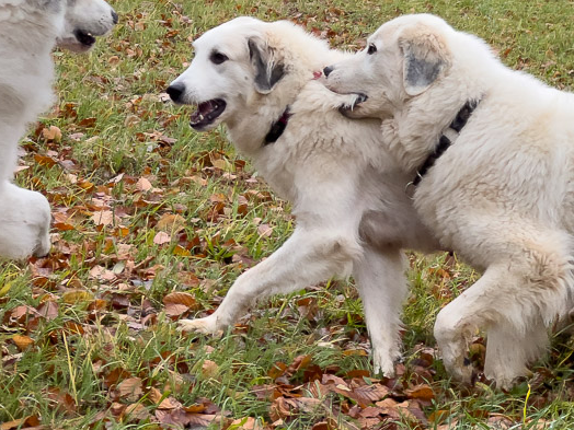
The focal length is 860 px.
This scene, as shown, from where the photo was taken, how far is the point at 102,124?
23.2ft

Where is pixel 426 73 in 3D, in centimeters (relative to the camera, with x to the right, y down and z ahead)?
(71, -72, 434)

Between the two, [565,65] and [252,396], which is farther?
[565,65]

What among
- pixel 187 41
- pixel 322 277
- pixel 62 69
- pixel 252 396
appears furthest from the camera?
pixel 187 41

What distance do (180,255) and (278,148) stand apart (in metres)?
1.01

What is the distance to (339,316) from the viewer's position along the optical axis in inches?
193

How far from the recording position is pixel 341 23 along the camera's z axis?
1196cm

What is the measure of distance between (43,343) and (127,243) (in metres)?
1.44

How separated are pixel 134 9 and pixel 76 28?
6.98 meters

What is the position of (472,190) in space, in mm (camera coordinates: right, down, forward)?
(901, -116, 4133)

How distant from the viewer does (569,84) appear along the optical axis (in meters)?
10.2

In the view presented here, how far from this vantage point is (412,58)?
4.35 m

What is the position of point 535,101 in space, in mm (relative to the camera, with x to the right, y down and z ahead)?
(1242, -570, 4223)

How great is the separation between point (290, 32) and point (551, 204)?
5.93 feet

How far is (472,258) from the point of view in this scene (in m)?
4.15

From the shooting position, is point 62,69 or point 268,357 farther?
point 62,69

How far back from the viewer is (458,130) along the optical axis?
4.28m

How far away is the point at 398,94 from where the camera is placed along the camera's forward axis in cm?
446

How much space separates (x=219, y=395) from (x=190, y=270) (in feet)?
5.10

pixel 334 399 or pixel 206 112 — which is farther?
pixel 206 112

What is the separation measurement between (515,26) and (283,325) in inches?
377

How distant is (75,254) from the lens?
4869 millimetres

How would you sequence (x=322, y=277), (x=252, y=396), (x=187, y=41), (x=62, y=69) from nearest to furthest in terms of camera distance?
(x=252, y=396) → (x=322, y=277) → (x=62, y=69) → (x=187, y=41)
